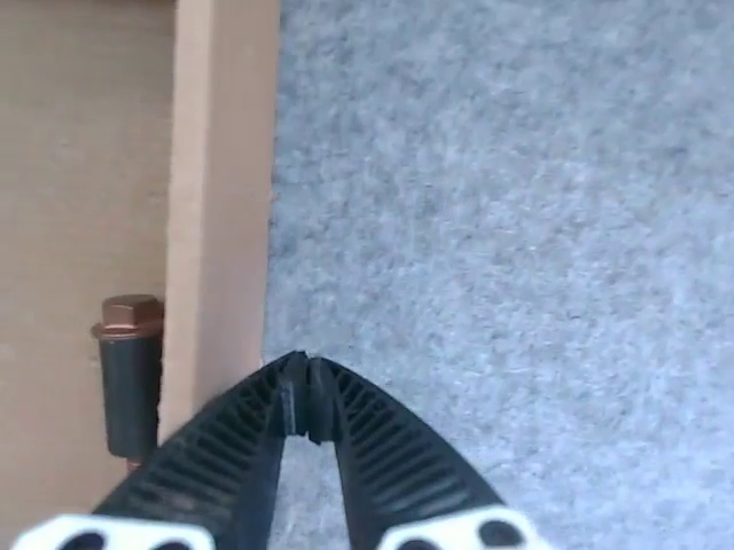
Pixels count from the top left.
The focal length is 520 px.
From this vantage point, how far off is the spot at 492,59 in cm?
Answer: Around 14.9 cm.
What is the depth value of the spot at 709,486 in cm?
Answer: It's about 16.1 cm away.
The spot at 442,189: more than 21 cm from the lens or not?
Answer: No
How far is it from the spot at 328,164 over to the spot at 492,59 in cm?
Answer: I get 5.5 cm.
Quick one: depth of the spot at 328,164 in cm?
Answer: I'd estimate 15.3 cm.
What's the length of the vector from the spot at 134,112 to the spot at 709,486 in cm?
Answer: It comes to 20.7 cm.
